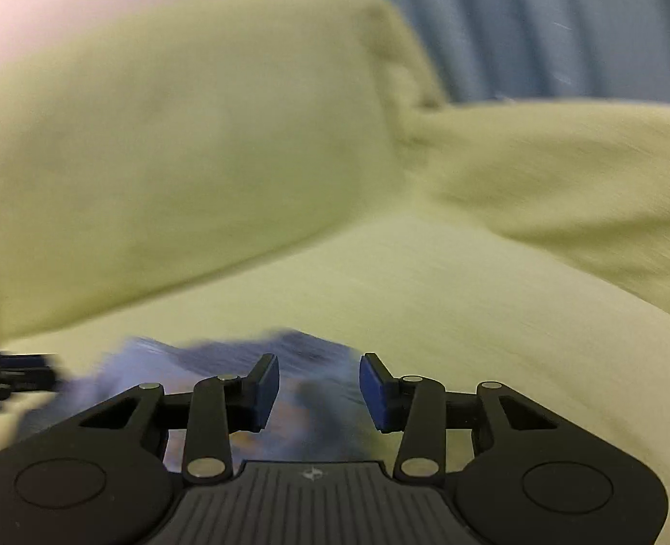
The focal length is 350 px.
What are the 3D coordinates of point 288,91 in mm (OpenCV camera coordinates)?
(-62, -255, 465)

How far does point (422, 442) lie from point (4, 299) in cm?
57.1

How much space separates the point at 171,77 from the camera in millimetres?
385

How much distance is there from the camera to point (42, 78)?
308 mm

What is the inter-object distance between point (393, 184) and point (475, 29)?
1.112ft

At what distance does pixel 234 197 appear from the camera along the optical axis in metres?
0.455

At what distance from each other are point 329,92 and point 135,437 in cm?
52.9

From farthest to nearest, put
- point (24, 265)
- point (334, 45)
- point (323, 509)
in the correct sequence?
point (334, 45) > point (24, 265) > point (323, 509)

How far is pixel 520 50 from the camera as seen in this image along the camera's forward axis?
465 mm

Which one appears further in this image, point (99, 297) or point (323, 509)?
point (99, 297)

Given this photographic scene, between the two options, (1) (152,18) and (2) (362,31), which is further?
(2) (362,31)

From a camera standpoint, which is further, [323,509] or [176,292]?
[176,292]

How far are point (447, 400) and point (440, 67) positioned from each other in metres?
0.596

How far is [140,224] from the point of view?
41.0 centimetres

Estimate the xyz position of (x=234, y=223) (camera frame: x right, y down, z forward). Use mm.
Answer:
(-130, -65, 459)

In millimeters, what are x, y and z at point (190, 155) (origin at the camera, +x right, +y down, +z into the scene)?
(-181, -150, 418)

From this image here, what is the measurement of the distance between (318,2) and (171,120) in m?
0.307

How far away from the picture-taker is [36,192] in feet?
1.115

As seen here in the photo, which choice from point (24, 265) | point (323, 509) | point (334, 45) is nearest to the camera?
point (323, 509)

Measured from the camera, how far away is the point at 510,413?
0.080 m

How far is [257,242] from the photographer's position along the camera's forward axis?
0.472m

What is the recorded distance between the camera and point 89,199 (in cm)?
37.3

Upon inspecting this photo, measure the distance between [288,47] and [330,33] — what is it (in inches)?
3.35
